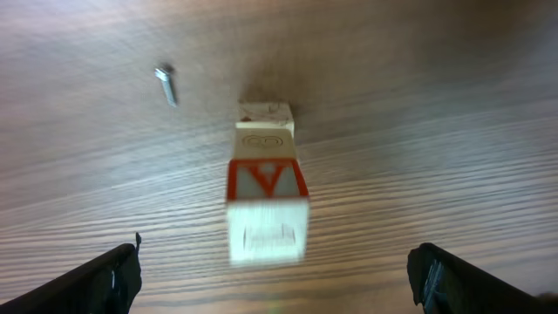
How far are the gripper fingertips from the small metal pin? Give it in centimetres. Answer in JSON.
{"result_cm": 12.0}
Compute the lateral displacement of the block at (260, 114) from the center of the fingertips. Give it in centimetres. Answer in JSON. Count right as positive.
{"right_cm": -1.0}
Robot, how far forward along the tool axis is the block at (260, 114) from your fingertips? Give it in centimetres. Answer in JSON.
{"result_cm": 7.9}
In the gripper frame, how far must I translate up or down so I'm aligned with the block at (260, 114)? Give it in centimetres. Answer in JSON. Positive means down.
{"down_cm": -2.5}
